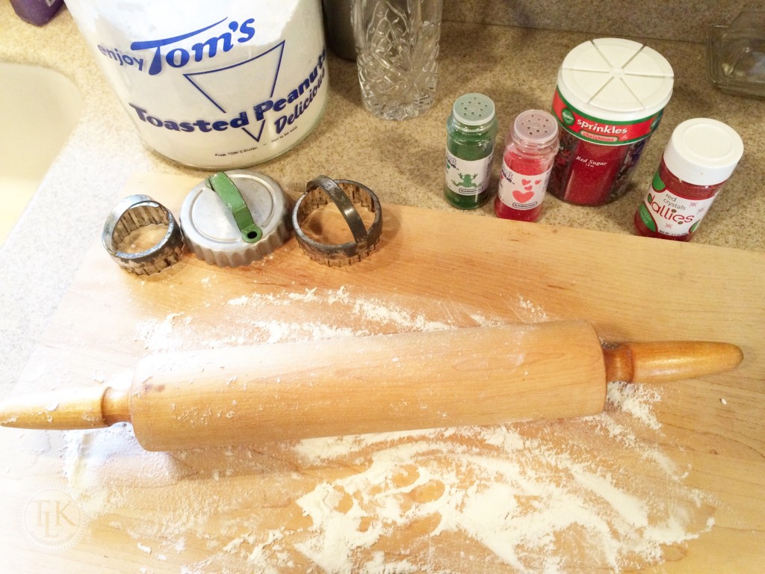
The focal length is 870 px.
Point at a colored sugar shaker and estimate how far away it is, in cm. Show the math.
Position in the image: (606, 116)
Edges: (577, 203), (630, 41)
Apparent size = √((630 - 577)² + (203 - 41)²) = 170 px
Actual size ≈ 11.5 cm
Distance = focal length · actual size / apparent size = 870 · 11.5 / 170 = 58.9 cm
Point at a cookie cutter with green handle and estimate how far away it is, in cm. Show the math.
Position in the image: (231, 220)
Edges: (182, 229), (288, 205)
Apparent size = √((288 - 182)² + (229 - 205)²) = 109 px
Actual size ≈ 7.7 cm
Distance = focal length · actual size / apparent size = 870 · 7.7 / 109 = 61.5 cm
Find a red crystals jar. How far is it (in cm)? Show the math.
Position in the image: (689, 179)
Edges: (654, 235), (722, 122)
Apparent size = √((722 - 654)² + (235 - 122)²) = 132 px
Actual size ≈ 8.7 cm
Distance = focal length · actual size / apparent size = 870 · 8.7 / 132 = 57.3 cm
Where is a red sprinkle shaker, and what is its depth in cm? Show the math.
Position in the image: (527, 165)
Edges: (514, 219), (539, 109)
Apparent size = √((539 - 514)² + (219 - 109)²) = 113 px
Actual size ≈ 7.7 cm
Distance = focal length · actual size / apparent size = 870 · 7.7 / 113 = 59.3 cm
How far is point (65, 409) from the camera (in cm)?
54.0
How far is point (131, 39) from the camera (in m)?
0.566
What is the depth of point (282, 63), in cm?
61.0
